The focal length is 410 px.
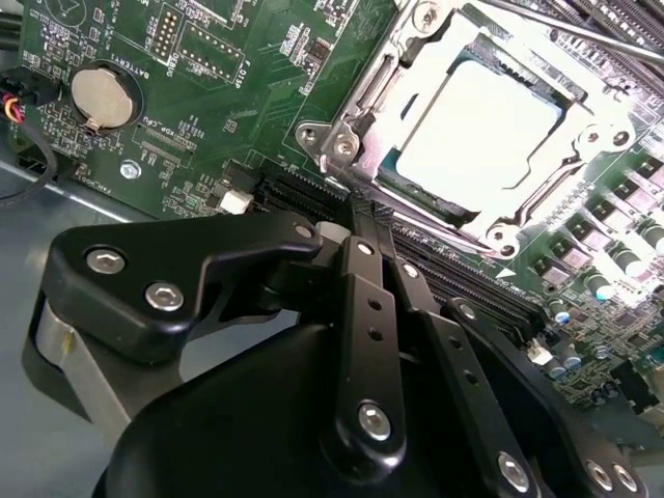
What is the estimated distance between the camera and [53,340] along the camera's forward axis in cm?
7.4

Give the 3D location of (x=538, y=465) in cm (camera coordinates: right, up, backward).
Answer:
(4.3, -4.5, -8.4)

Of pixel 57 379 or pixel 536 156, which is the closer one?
pixel 57 379

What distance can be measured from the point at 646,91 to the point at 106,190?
0.196m

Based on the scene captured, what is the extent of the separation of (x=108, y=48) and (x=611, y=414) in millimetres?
280

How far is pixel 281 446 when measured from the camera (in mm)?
60

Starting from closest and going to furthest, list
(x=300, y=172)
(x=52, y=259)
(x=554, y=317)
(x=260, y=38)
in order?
(x=52, y=259) → (x=260, y=38) → (x=300, y=172) → (x=554, y=317)

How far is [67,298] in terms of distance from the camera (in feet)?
0.223

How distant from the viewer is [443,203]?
0.156 meters

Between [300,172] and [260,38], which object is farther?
[300,172]

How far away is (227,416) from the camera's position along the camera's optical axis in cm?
6.1

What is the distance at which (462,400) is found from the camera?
0.244 feet

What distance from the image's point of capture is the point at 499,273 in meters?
0.177

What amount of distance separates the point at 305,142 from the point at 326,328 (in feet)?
0.264

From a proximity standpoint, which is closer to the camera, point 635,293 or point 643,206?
point 643,206

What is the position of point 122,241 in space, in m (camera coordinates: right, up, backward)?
(-0.040, 0.001, -0.078)

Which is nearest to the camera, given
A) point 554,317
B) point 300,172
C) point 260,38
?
point 260,38

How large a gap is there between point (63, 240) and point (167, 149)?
0.088 meters

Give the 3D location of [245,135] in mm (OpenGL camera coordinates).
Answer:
(-30, 40, -147)

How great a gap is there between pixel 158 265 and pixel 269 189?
0.243ft

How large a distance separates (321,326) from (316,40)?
3.61 inches

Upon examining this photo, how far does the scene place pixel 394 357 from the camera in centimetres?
7.8

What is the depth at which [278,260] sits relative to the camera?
104 mm
